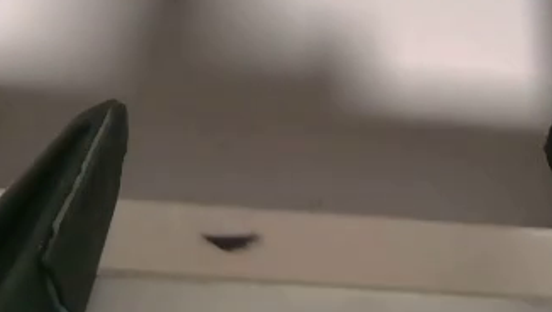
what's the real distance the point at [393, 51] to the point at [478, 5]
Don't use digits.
Two inches.

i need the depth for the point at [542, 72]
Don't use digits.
Eleven inches.

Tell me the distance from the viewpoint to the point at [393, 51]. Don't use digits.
Twelve inches.

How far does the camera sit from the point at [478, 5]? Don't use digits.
Twelve inches.

